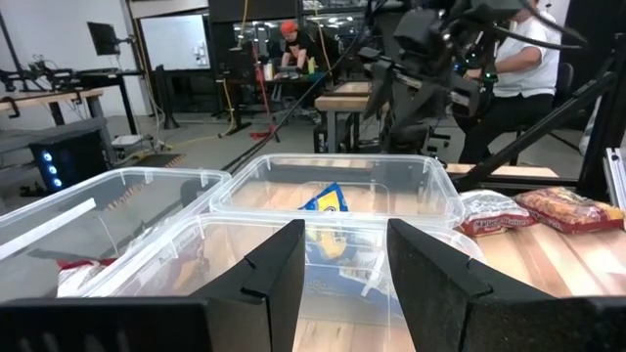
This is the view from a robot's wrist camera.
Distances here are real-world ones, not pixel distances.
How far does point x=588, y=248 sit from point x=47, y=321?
26 in
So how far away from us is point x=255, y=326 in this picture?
2 in
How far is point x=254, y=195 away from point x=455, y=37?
13 in
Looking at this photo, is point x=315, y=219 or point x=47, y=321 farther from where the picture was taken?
Point x=315, y=219
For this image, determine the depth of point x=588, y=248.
19 in
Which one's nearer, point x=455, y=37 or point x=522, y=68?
Point x=455, y=37
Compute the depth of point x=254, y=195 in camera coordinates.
17 in
